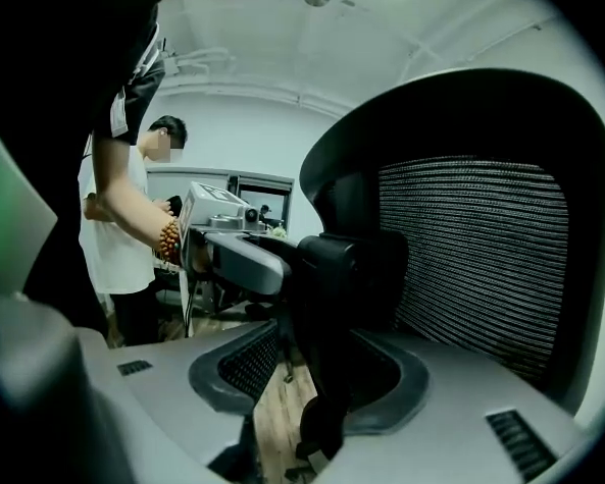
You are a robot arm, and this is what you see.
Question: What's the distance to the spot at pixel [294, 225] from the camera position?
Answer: 2.1 m.

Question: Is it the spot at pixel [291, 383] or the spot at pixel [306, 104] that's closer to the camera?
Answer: The spot at pixel [291, 383].

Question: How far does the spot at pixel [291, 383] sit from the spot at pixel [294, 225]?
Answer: 1.7 m.

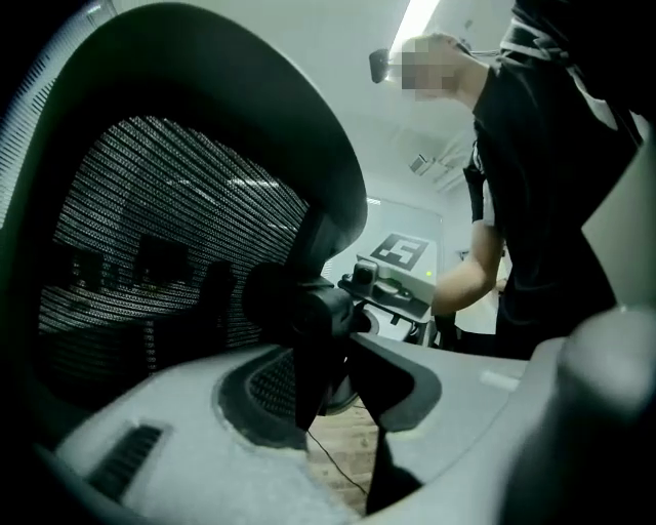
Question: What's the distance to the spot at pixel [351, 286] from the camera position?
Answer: 0.2 m.

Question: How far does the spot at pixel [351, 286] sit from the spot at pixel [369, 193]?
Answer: 2.4 m.

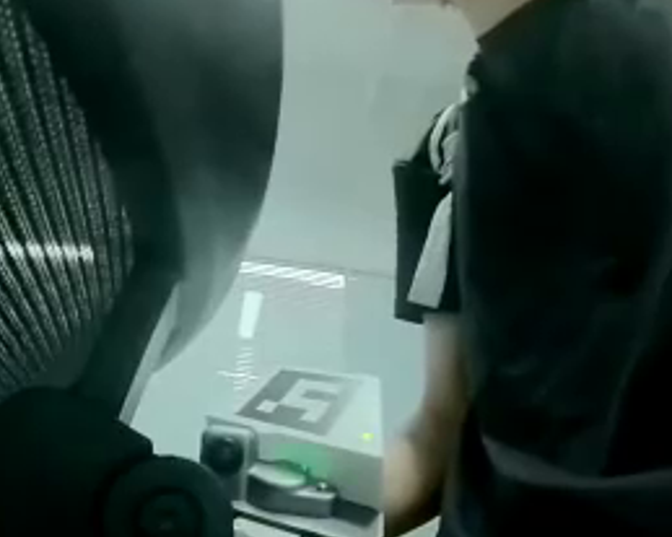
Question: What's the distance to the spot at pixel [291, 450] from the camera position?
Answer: 0.2 m.

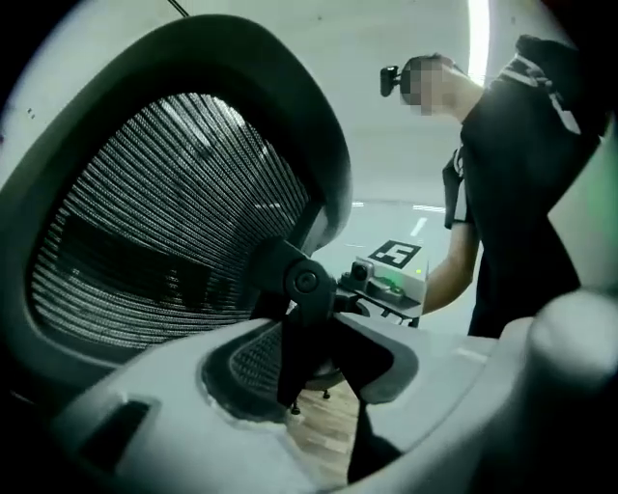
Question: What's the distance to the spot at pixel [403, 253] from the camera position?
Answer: 0.2 m.

